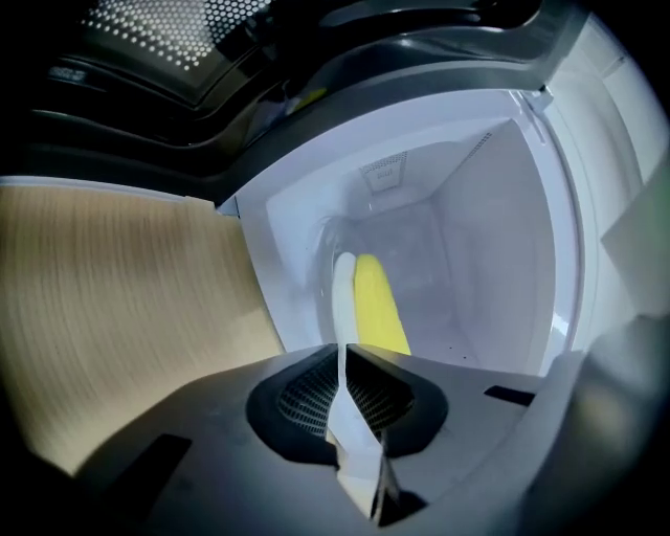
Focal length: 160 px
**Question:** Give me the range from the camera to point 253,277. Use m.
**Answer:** 0.130 m

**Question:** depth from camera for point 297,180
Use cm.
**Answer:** 9.2 cm

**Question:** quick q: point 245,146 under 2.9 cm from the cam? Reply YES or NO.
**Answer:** NO

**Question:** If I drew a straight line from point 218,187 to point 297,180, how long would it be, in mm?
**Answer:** 53 mm

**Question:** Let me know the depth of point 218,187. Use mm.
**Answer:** 82 mm

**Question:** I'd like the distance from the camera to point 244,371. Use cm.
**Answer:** 6.4 cm

